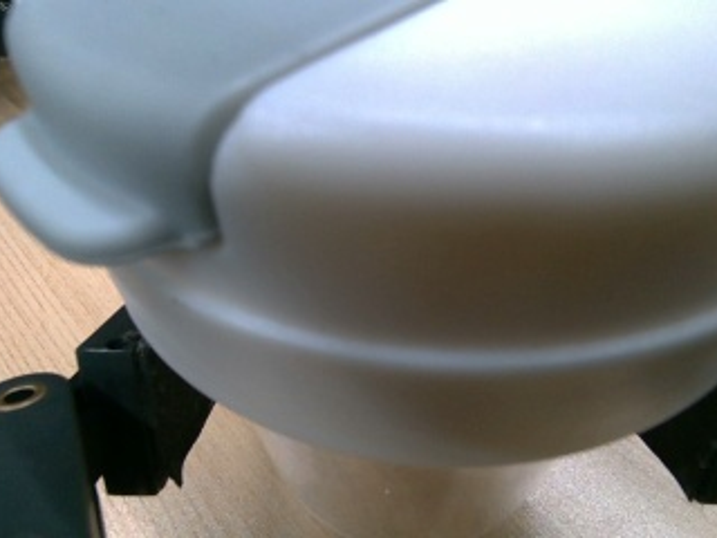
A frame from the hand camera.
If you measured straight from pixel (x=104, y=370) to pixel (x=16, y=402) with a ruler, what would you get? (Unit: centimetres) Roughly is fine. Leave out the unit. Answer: 1
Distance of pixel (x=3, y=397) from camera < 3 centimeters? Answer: No
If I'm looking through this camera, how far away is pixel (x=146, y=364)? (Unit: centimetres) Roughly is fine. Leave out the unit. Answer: 7
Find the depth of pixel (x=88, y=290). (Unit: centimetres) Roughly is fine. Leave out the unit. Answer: 17
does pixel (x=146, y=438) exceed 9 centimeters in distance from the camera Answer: No
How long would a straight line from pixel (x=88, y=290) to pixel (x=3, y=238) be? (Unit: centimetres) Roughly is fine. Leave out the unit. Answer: 5
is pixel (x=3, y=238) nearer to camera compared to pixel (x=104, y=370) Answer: No
